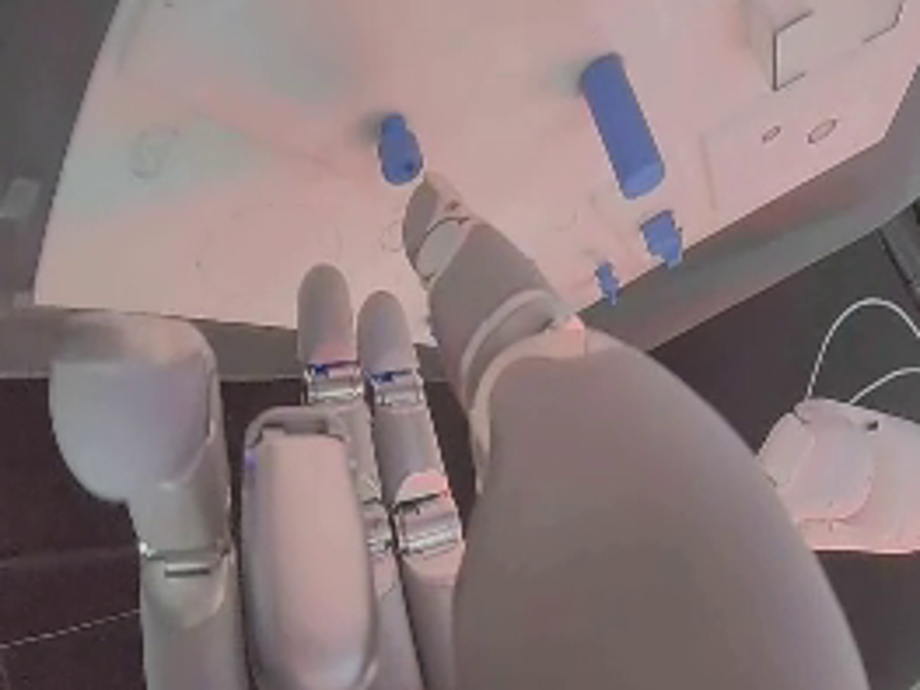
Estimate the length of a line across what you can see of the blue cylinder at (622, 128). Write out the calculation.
Real span ≈ 4.2 cm
Edge pixels: (596, 60), (647, 190)
Span in pixels = √((647 − 596)² + (190 − 60)²) = 140 px
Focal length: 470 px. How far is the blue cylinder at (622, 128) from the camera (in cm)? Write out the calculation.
Distance = focal length × real span ÷ span in pixels = 470 × 4.2 ÷ 140 = 14.1 cm
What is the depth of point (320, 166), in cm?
15.5
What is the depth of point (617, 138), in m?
0.138
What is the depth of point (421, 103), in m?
0.148
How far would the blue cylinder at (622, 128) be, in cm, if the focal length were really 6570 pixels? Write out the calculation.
Distance = focal length × real span ÷ span in pixels = 6570 × 4.2 ÷ 140 = 197.1 cm
